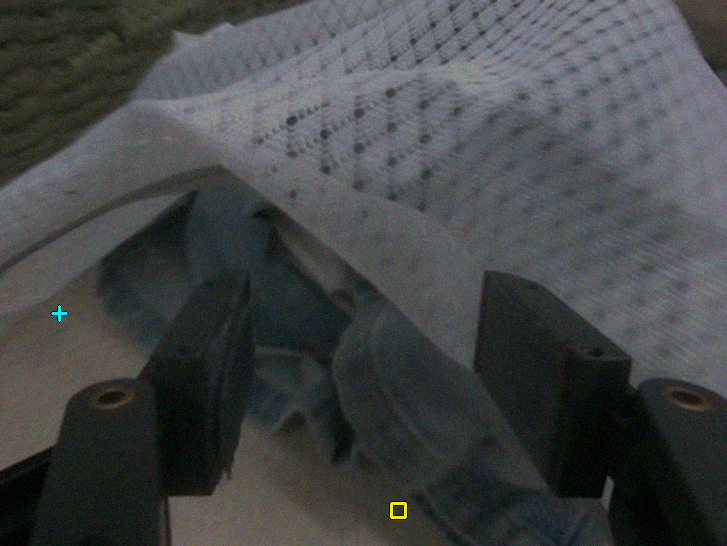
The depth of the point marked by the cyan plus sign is 8 in.
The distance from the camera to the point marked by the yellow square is 7 in.
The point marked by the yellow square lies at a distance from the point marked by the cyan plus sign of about 7 in.
